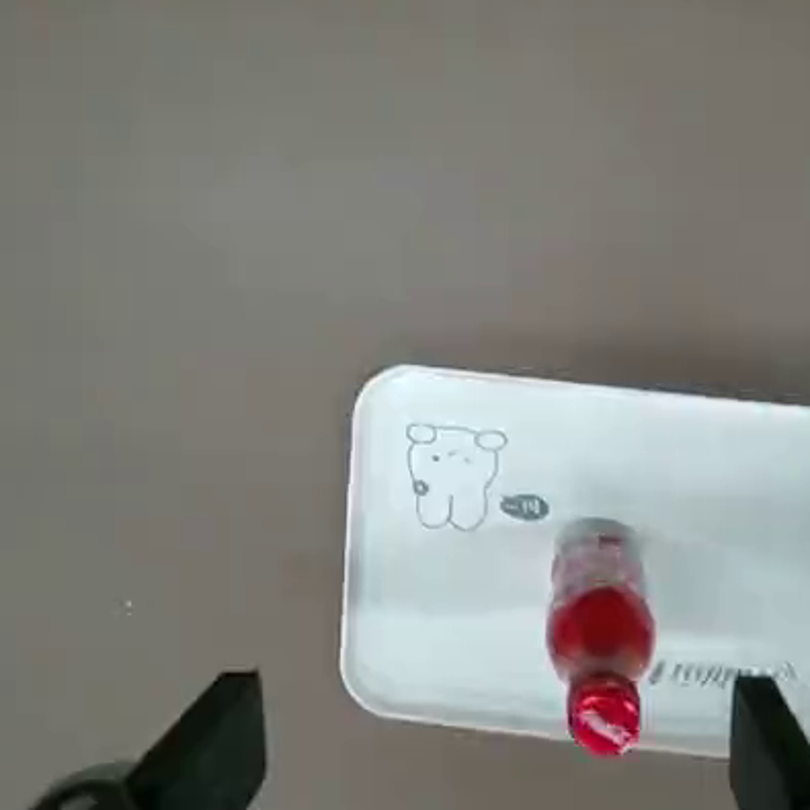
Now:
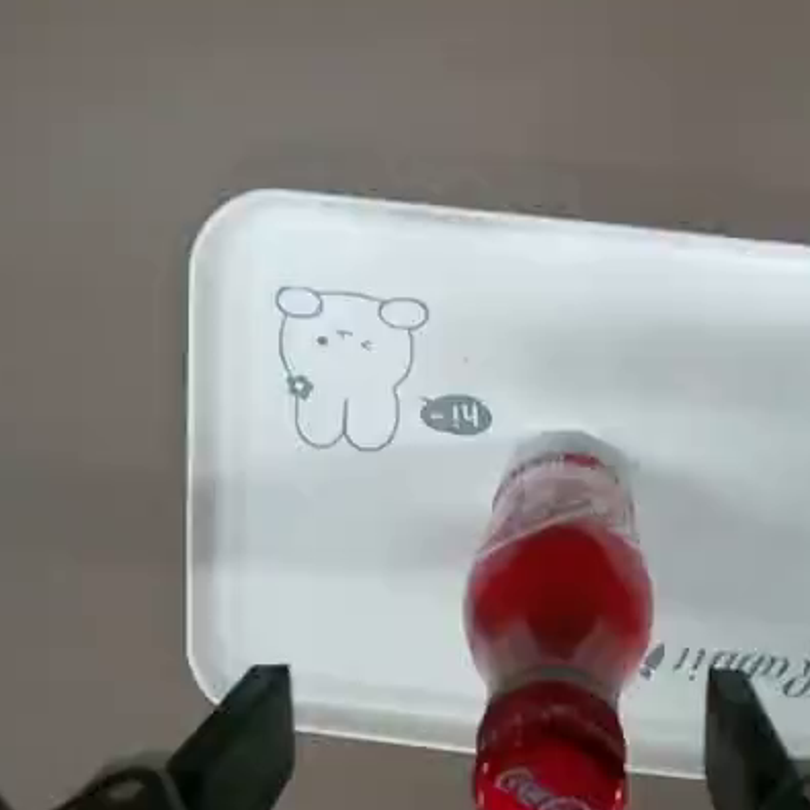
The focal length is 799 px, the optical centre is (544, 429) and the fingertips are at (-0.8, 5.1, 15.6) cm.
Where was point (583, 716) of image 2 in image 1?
[620, 688]
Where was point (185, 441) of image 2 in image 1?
[344, 524]
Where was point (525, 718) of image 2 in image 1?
[590, 687]
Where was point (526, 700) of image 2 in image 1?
[590, 679]
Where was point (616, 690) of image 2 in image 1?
[636, 679]
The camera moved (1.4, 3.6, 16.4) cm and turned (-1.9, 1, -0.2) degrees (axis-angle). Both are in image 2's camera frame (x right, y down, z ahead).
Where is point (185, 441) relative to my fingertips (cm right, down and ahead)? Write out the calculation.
Match in image 1: (344, 524)
Lens distortion: small
Corrected for the turn = (344, 524) rotated by (1.9, -1, 0.2) degrees = (330, 497)
Disparity in x = 330 − 185 = 145 px
Pixels from centre = 330 − 544 = -214 px
Depth = (focal length × move right − pixels from centre × move ahead) / disparity = (799 × 1.4 − (-214) × 16.4) / 145 = (1118.6 − (-3509.6)) / 145 = 4628.2 / 145 = 31.9 cm
Right of the camera ≈ -14.5 cm
Down from the camera ≈ 0.5 cm
From the fingertips = (right, down, depth) − fingertips = (-14.5, 0.5, 31.9) − (-0.8, 5.1, 15.6) = (-13.7, -4.6, 16.3) cm
Between the fingers? no
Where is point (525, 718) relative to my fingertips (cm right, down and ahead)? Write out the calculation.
Match in image 1: (590, 687)
Lens distortion: small
Corrected for the turn = (590, 687) rotated by (1.9, -1, 0.2) degrees = (575, 658)
Disparity in y = 658 − 718 = -60 px
Pixels from centre = 658 − 429 = 229 px
Depth = (focal length × move down − pixels from centre × move ahead) / disparity = (799 × 3.6 − 229 × 16.4) / (-60) = (2876.4 − 3755.6) / (-60) = -879.2 / (-60) = 14.7 cm
Right of the camera = (x − centre x) × depth / focal length = (525 − 544) × 14.7 / 799 = -0.3 cm
Down from the camera = (y − centre y) × depth / focal length = (718 − 429) × 14.7 / 799 = 5.3 cm
From the fingertips = (right, down, depth) − fingertips = (-0.3, 5.3, 14.7) − (-0.8, 5.1, 15.6) = (0.5, 0.2, -0.9) cm
Between the fingers? yes
